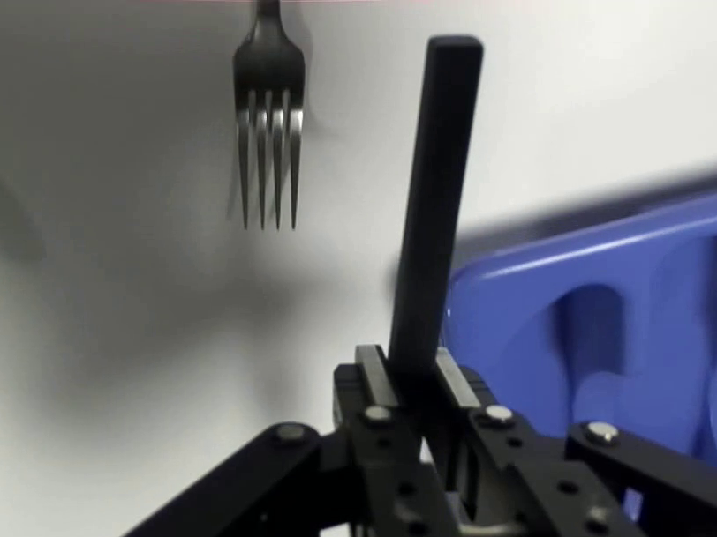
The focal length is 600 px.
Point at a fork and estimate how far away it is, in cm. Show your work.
Position in the image: (270, 71)
Edge pixels: (237, 115), (302, 115)
Size in the image = 302 - 237 = 65 px
Physical size ≈ 2.4 cm
Distance from the camera = focal length · physical size / size in the image = 600 · 2.4 / 65 = 22.2 cm
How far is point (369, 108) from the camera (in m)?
0.231
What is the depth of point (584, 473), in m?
0.100
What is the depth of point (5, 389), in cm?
30.6
